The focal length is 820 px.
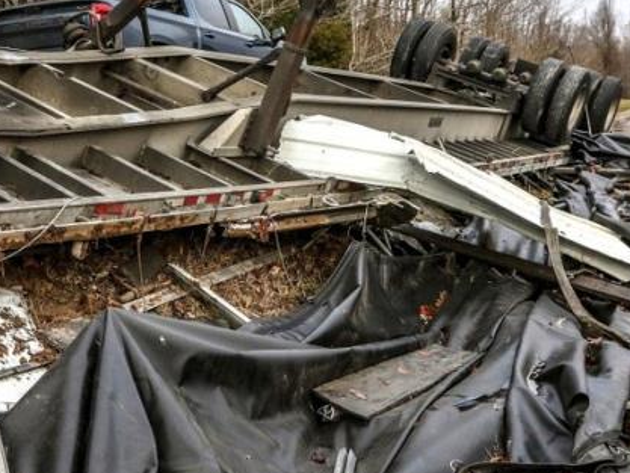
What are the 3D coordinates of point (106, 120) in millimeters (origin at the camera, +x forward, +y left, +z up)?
(4867, 1235, 690)

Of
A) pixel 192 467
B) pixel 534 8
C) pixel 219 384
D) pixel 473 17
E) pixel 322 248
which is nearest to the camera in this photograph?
pixel 192 467

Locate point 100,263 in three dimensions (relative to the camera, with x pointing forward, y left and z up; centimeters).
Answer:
(425, 110, -14)

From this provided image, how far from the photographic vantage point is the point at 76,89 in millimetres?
5496

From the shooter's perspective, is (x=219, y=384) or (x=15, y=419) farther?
(x=219, y=384)

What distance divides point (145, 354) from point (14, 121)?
2.08m

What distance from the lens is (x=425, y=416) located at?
3464 millimetres

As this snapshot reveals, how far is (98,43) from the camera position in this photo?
6347 millimetres

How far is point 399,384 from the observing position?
3737mm

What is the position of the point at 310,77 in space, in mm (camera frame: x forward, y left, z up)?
(7731, 43, 1504)

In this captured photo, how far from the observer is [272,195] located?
4707 millimetres

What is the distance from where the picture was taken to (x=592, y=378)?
155 inches

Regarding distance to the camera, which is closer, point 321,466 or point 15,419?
point 15,419

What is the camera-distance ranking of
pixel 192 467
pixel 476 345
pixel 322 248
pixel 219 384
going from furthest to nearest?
pixel 322 248, pixel 476 345, pixel 219 384, pixel 192 467

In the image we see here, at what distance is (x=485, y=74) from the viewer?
32.8ft

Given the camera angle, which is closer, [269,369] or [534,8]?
[269,369]

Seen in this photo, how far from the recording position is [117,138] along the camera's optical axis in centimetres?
496

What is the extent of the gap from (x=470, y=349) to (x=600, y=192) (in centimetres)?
518

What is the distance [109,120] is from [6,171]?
0.88 metres

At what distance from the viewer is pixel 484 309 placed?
4.77m

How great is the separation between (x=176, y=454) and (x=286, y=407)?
817mm

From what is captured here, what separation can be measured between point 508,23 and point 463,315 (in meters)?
34.6

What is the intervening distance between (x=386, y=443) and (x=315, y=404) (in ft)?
1.31
